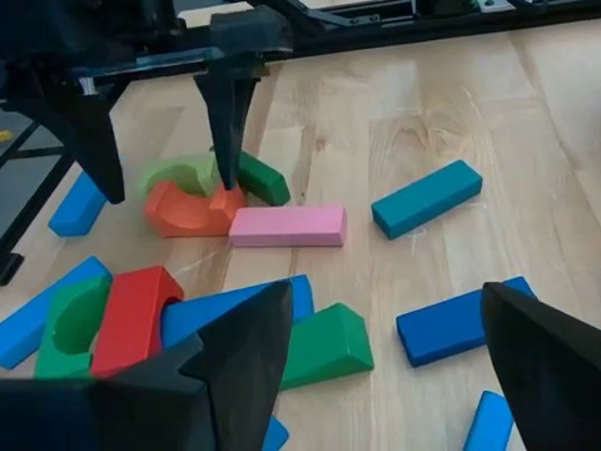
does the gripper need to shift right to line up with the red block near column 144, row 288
nope

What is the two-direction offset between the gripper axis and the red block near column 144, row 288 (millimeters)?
127 millimeters to the left and 58 millimeters down

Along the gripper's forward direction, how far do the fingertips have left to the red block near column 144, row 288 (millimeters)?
105 millimeters

